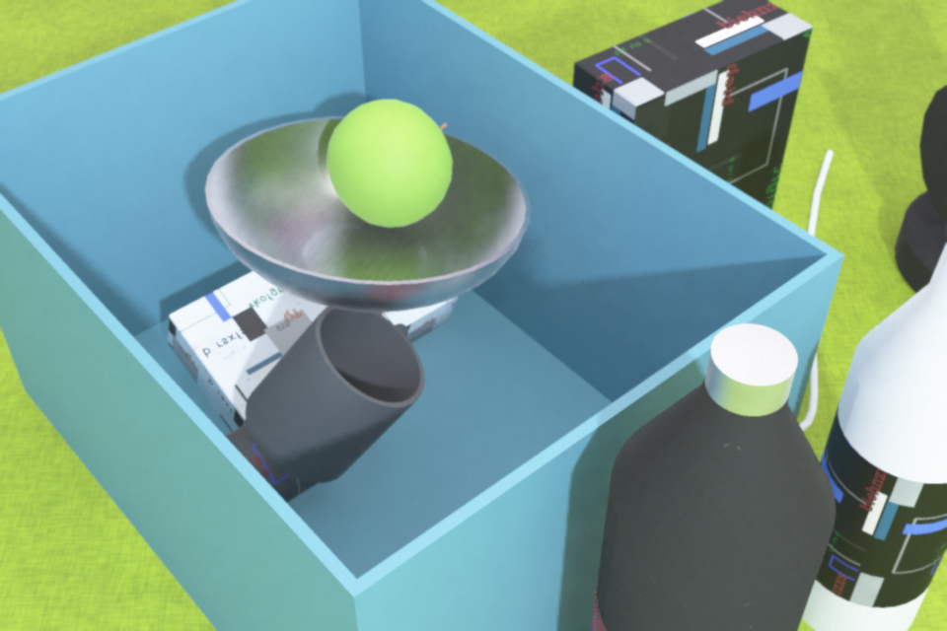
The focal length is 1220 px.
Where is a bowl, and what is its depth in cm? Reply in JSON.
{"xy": [329, 239], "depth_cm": 74.5}
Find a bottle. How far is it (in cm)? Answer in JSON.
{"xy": [717, 503], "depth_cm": 44.5}
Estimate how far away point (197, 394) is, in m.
0.828
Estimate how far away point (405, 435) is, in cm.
80.3
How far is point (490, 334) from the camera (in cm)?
86.9
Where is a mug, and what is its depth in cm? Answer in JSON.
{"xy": [325, 407], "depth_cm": 66.3}
